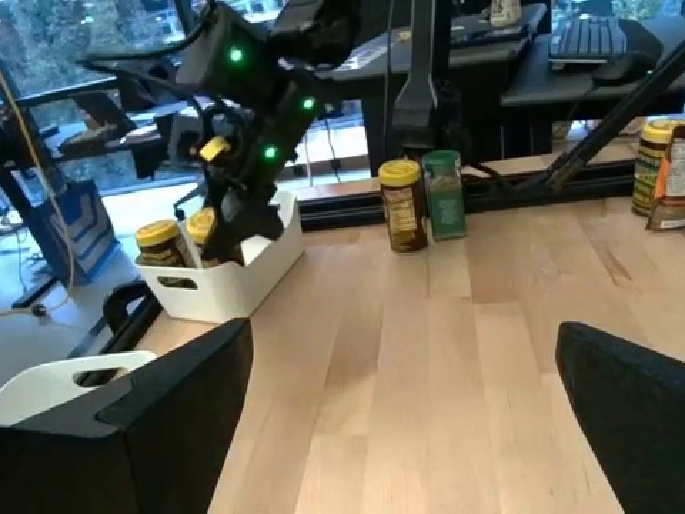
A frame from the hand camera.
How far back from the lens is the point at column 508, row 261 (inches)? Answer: About 20.5 in.
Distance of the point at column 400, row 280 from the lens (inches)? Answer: Looks like 21.1 in.
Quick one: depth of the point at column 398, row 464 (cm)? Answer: Looks like 33.9 cm.
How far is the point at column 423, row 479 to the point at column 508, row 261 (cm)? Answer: The distance is about 28.1 cm.
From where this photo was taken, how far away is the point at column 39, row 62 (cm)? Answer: Somewhere near 326.8 cm.
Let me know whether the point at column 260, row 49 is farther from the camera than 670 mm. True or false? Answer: false
